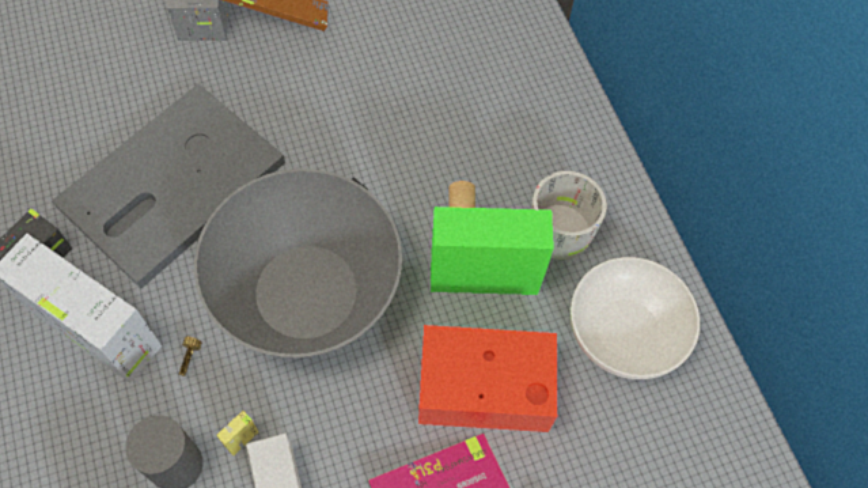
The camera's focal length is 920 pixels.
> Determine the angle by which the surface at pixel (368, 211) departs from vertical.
23°
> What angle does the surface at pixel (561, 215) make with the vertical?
90°
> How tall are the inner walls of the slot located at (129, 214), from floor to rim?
1.6 cm
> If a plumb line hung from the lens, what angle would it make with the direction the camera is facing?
26°
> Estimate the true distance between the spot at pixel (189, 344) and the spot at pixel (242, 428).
12.1 cm
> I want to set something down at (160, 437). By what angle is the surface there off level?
0°
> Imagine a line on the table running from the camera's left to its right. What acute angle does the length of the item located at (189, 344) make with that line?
79°
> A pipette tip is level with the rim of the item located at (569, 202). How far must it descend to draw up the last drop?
6.4 cm
